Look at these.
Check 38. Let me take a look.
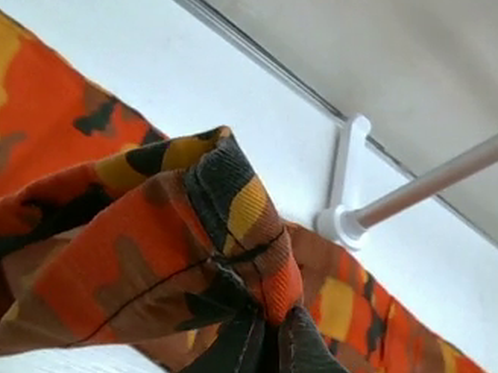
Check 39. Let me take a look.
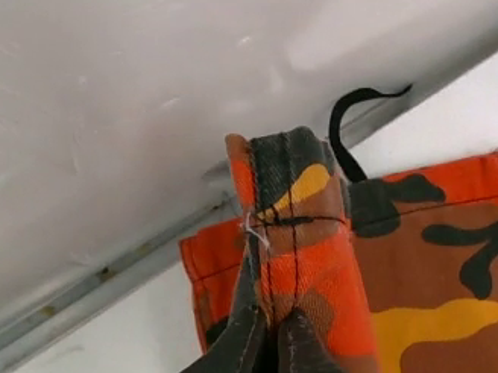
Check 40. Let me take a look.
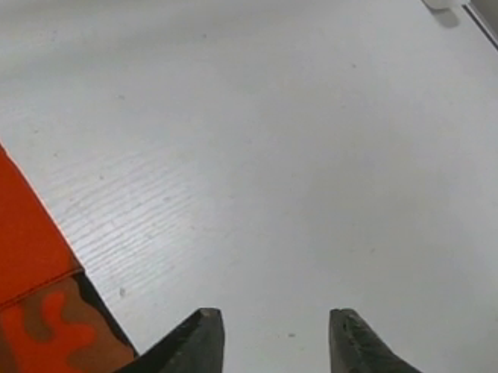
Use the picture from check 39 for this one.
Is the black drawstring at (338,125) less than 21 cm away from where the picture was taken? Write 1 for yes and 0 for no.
0
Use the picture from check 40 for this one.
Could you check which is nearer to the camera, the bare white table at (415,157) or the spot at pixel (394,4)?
The bare white table at (415,157).
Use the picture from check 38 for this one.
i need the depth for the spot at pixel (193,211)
13.0 cm.
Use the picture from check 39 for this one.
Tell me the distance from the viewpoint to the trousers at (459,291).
28.9 cm.
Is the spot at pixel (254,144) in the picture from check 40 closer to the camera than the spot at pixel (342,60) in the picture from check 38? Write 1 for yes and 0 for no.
1
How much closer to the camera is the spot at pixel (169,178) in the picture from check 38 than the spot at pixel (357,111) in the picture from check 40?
32.8 cm.
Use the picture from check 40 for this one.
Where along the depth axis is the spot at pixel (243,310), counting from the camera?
34.7 cm.
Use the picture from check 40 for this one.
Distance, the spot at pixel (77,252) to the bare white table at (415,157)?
26.7 cm.
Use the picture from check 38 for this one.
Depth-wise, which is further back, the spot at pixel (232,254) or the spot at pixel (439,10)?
The spot at pixel (439,10).
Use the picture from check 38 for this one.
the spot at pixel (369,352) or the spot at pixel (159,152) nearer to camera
The spot at pixel (159,152).
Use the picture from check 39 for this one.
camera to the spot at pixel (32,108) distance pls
20.1 cm.
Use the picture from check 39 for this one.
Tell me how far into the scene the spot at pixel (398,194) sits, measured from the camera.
30.5 cm.
